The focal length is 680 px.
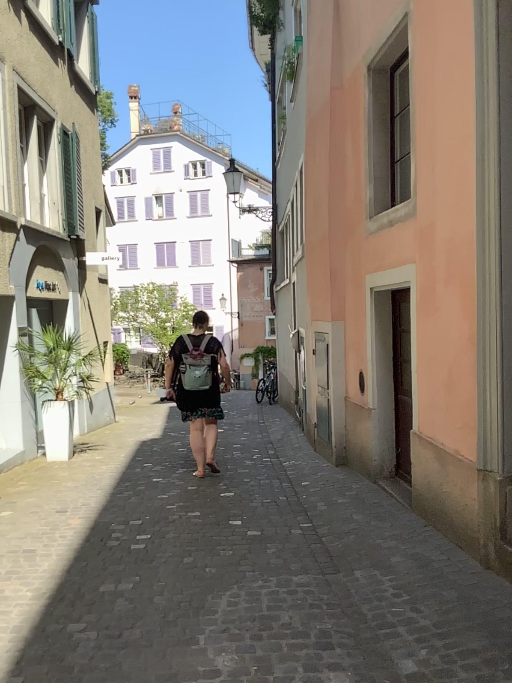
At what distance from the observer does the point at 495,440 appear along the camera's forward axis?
3.50 m

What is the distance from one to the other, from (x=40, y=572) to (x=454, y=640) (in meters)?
2.32

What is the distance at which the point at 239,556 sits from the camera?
4126 millimetres

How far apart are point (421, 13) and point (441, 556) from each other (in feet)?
10.9

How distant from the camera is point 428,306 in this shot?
4.37 metres

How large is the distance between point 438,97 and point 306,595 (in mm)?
2967

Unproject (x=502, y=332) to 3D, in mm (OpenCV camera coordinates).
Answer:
(1256, -49, 3487)

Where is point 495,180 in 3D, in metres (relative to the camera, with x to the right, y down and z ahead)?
(1.20, -0.80, 3.45)

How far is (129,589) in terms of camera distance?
3.60 m

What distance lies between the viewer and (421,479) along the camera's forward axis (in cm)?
455

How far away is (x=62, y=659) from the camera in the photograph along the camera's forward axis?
110 inches

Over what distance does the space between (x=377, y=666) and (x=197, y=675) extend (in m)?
0.72

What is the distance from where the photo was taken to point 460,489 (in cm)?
387

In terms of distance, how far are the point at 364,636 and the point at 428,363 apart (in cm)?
195

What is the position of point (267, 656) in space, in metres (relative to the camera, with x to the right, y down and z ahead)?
(0.05, 1.31, 2.81)

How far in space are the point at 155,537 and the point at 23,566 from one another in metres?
0.89

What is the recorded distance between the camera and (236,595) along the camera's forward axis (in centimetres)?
349

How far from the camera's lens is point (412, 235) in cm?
467
